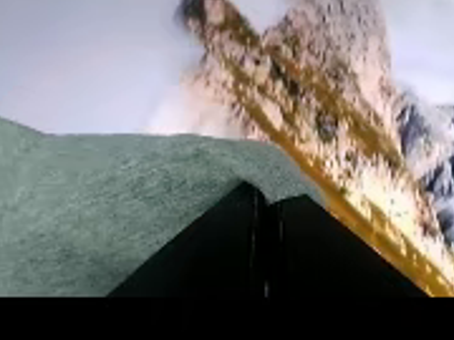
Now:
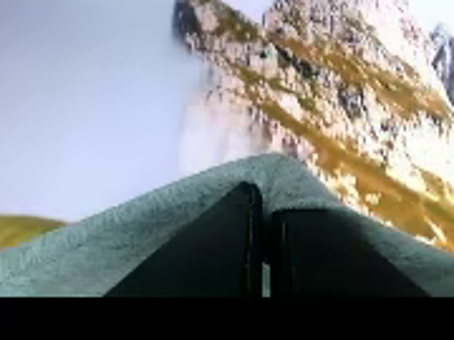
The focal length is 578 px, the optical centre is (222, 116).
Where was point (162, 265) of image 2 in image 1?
on the gripper
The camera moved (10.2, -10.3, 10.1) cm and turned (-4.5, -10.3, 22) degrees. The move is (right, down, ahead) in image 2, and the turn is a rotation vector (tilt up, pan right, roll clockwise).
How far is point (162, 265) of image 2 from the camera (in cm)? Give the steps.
Same point in image 1: it moves with the camera, so can't triangulate
Depth by eye ≈ 11.3 cm
